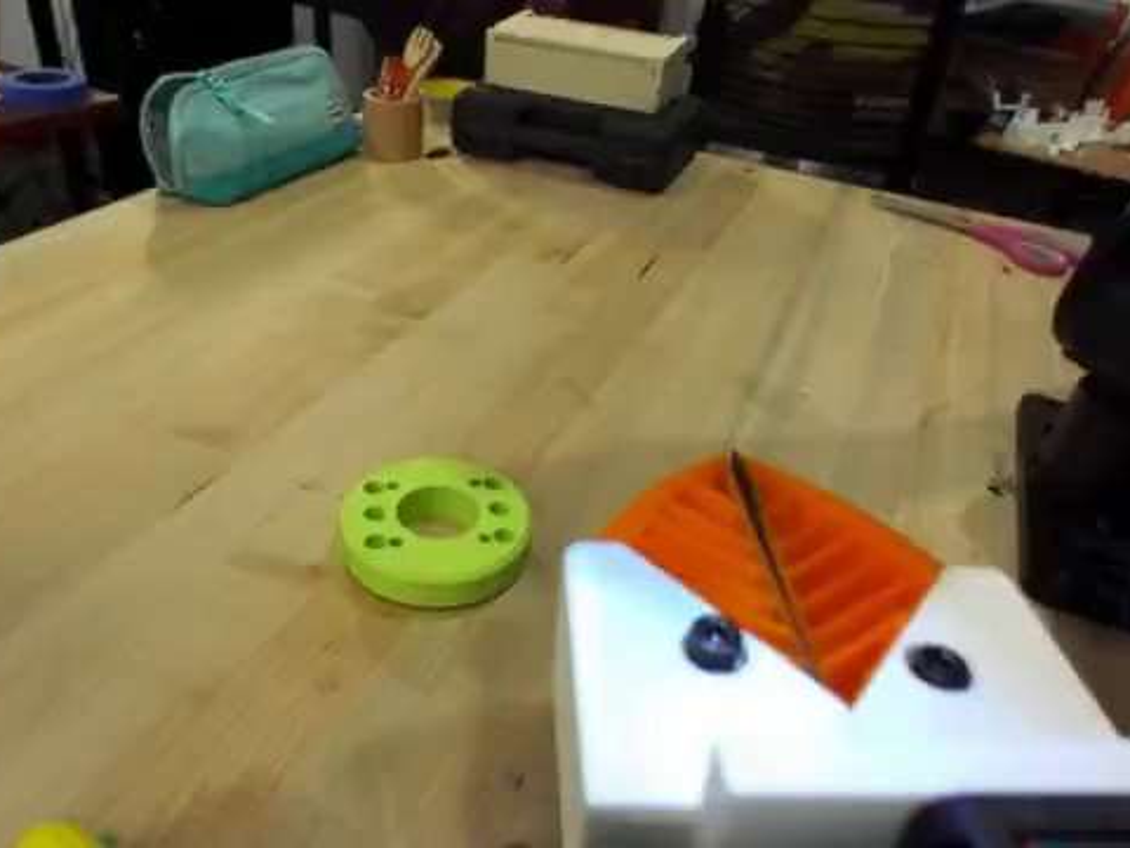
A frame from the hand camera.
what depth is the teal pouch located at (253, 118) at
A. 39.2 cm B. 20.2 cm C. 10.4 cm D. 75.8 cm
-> D. 75.8 cm
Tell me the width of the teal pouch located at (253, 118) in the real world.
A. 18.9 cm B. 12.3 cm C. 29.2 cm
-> B. 12.3 cm
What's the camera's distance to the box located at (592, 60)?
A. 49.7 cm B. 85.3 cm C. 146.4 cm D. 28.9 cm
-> B. 85.3 cm
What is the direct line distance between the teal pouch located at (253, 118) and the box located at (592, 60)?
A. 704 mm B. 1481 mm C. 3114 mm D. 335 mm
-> D. 335 mm
